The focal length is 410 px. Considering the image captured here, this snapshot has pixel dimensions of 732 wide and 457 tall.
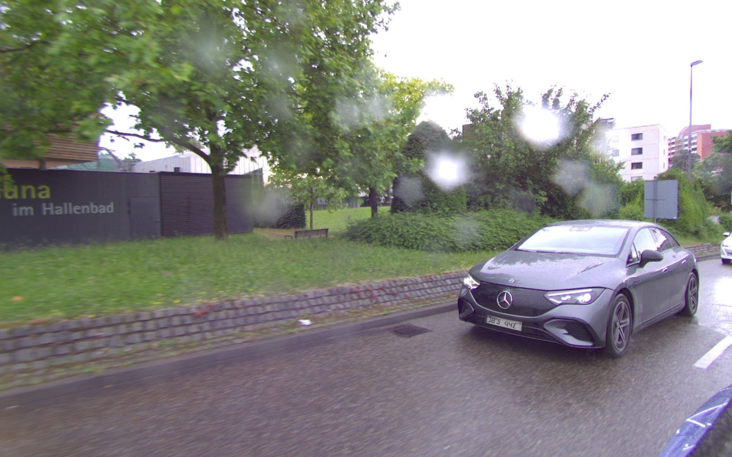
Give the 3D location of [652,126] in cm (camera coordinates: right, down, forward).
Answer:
(5477, -1868, 7765)

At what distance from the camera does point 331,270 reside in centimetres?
684

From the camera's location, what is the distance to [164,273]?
17.6 feet

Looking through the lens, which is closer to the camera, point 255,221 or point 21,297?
point 21,297

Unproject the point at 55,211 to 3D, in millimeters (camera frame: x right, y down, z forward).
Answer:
(-12792, -672, 17096)

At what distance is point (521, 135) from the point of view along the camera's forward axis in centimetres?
1383

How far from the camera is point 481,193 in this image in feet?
44.9

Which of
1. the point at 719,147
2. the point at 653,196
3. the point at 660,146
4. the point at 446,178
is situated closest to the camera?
the point at 446,178

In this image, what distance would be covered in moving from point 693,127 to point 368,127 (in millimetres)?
23661

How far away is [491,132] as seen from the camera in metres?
14.1

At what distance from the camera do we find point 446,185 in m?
11.4

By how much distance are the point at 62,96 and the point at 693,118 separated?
96.1ft

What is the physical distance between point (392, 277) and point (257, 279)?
89.7 inches

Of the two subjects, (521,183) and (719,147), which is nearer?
(521,183)

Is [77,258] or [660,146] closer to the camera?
[77,258]

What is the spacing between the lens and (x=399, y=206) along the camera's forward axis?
11.7 m

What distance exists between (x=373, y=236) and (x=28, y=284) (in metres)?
6.80

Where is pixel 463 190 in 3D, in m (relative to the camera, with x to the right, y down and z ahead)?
(2.90, -1.07, 12.08)

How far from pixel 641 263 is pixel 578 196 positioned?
10.4 m

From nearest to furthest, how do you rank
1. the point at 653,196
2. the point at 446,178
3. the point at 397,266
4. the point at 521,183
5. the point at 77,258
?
the point at 77,258 < the point at 397,266 < the point at 446,178 < the point at 521,183 < the point at 653,196

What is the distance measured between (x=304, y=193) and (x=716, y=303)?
22.4 metres

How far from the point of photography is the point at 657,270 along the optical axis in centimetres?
532

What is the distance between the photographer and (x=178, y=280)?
18.1 ft
